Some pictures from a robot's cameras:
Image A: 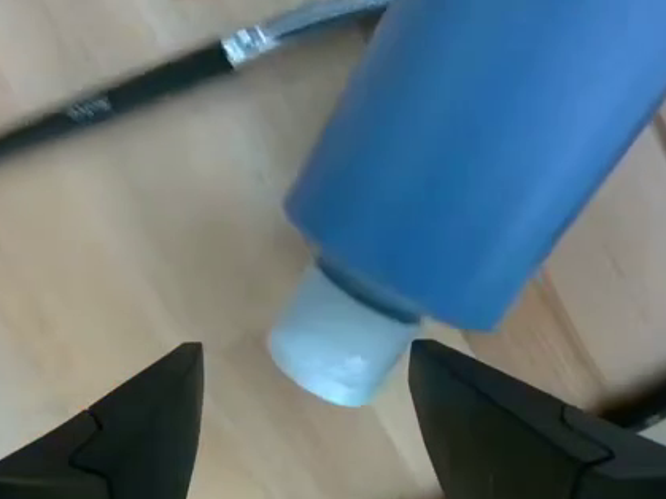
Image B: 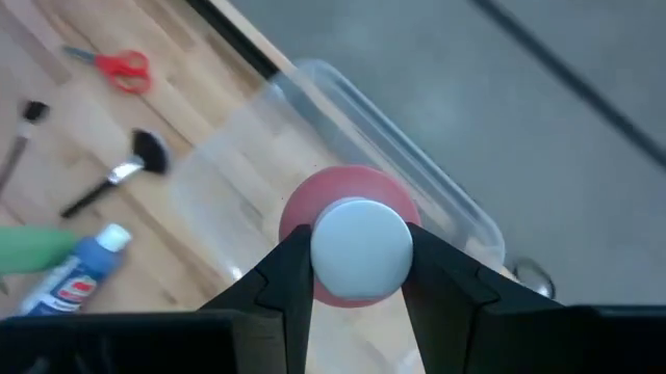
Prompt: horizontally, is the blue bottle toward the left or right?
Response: Left

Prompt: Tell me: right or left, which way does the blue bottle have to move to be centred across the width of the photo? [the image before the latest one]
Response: Left

